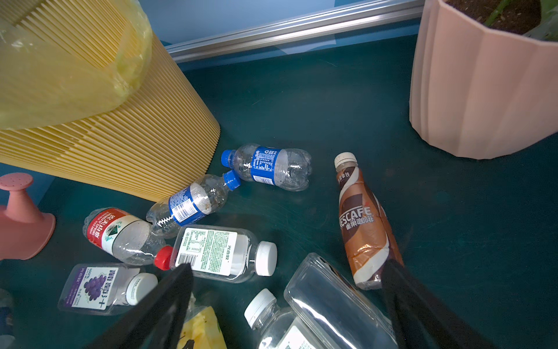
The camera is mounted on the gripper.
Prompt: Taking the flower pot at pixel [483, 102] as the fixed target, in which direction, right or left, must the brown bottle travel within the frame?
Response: right

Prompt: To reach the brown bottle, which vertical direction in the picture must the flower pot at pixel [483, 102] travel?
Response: down

